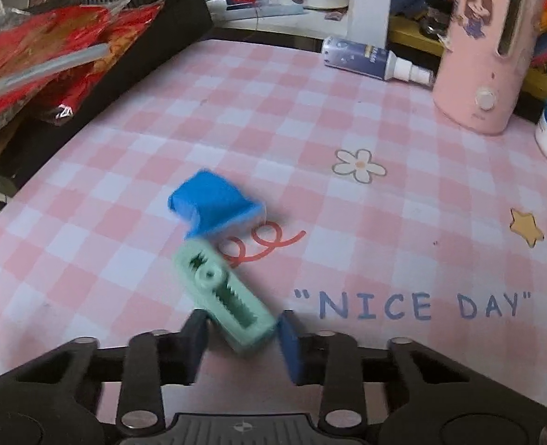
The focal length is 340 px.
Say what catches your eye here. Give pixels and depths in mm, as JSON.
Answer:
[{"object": "blue block", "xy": [217, 204], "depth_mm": 197}]

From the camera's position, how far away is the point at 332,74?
13.46 inches

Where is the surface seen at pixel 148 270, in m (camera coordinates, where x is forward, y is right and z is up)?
(0.191, -0.072, -0.027)

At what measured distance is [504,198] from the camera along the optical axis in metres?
0.23

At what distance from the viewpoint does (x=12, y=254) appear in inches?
7.68

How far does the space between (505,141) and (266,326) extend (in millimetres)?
300

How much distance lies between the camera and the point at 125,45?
287 millimetres

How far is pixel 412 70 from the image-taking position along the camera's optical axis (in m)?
0.32

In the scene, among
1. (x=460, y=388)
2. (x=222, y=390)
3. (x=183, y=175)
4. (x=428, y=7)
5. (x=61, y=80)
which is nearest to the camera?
(x=460, y=388)

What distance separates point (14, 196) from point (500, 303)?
14.52 inches

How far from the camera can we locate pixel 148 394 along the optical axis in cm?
6.2

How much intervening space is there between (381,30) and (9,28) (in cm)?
53.0

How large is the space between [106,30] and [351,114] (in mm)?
261

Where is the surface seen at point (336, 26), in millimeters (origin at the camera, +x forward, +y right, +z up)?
(443, 97, 283)

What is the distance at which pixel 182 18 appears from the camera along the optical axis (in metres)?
0.37

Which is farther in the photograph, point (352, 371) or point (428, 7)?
point (428, 7)

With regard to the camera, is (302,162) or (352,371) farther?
(302,162)

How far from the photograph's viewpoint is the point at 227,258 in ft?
0.65
